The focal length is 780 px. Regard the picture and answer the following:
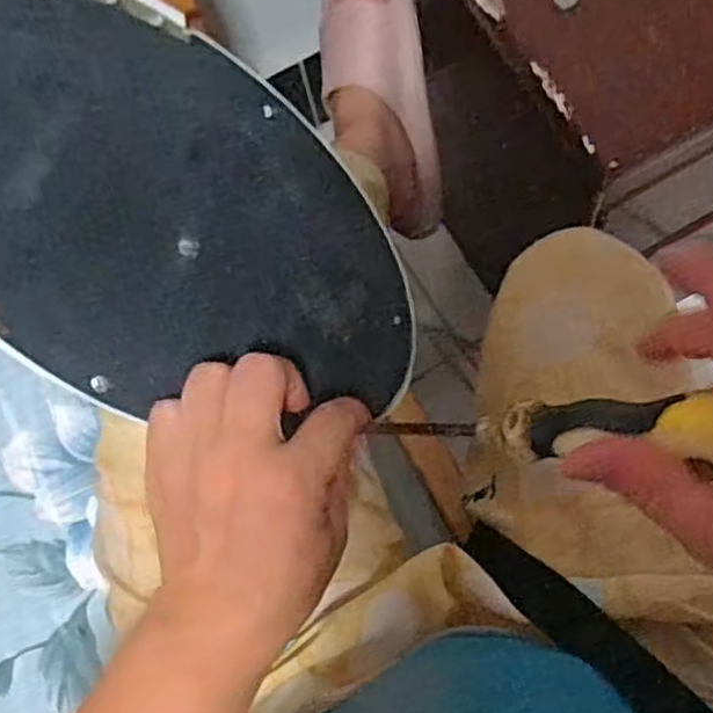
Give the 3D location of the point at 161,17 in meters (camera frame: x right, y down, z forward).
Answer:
(-0.066, -0.117, 0.319)

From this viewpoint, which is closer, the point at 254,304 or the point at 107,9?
the point at 107,9

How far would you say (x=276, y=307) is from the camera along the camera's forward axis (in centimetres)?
35.2

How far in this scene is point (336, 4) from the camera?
74.8 centimetres

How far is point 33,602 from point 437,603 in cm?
33.3

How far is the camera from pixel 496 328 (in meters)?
0.543

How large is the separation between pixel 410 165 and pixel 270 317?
0.464 m

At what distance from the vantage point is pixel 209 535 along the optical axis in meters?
0.298

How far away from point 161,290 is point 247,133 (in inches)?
2.80

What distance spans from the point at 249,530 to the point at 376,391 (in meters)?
0.109

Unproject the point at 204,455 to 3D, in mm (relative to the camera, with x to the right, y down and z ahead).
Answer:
(-56, 40, 303)

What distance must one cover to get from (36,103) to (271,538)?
6.79 inches

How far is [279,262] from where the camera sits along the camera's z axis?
0.352 m

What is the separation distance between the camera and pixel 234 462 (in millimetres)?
298

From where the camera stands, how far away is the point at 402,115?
76.0 centimetres

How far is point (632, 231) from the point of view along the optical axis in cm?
94.5

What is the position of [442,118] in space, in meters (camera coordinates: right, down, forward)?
(0.113, -0.276, 1.000)

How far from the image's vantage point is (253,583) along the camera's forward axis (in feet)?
0.960

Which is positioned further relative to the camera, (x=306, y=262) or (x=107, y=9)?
(x=306, y=262)

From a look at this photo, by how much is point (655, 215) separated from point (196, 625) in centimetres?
80.5
